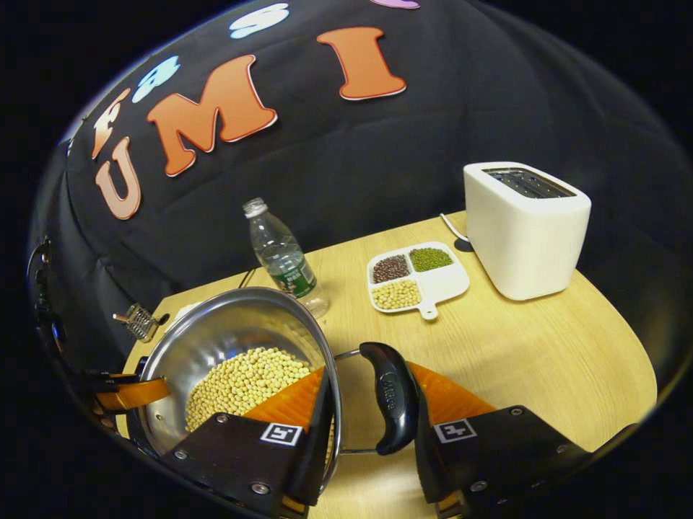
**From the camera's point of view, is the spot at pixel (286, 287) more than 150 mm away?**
yep

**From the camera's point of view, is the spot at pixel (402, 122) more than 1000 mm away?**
nope

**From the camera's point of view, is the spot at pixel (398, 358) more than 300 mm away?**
nope

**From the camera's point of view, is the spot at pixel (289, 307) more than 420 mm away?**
nope

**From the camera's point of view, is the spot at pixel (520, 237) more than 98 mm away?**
yep

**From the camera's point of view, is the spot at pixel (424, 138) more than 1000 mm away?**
nope

